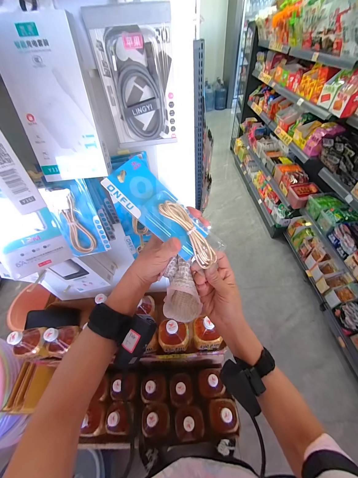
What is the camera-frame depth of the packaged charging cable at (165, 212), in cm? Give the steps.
Opposite edges: (117, 168), (212, 266)
True span parallel to the image plane ≈ 19.5 cm
Span in pixels = √((212 − 117)² + (266 − 168)²) = 136 px
Focal length ≈ 190 px
Distance = focal length × true span / span in pixels = 190 × 19.5 / 136 = 27.2 cm
